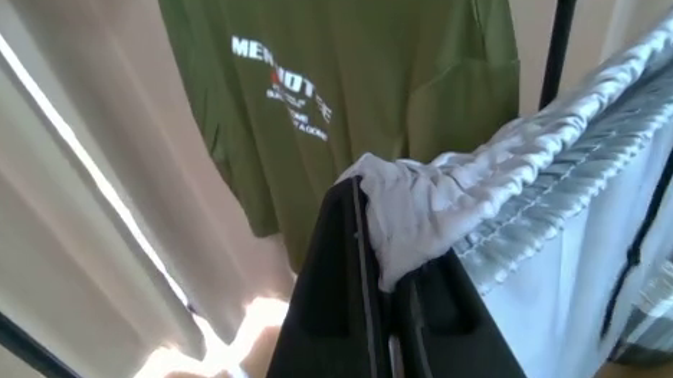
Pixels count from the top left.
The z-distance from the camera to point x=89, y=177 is 64.2 centimeters.
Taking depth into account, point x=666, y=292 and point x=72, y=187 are 85.2 centimeters apart.
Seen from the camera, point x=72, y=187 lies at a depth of 64.0 centimeters.
